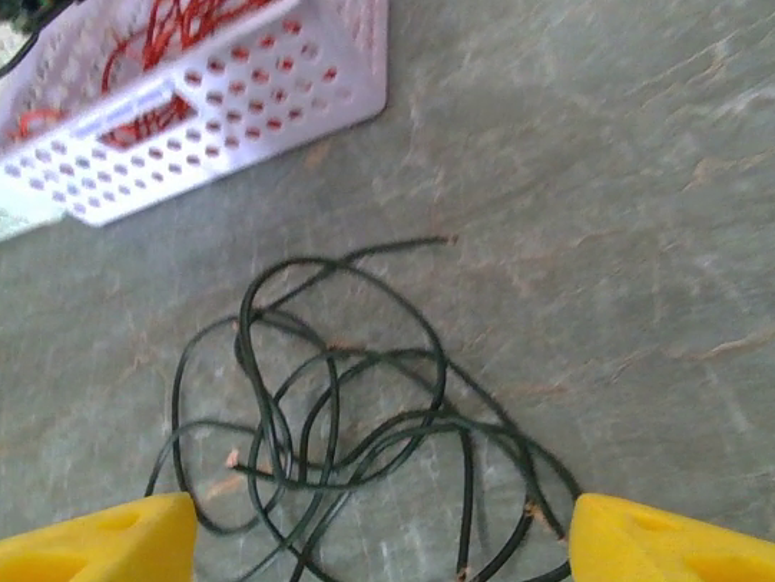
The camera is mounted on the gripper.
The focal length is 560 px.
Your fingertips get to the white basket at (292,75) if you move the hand 1.7 in left, 2.2 in up and 8.8 in forward.
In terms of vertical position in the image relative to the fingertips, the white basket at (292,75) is further up.
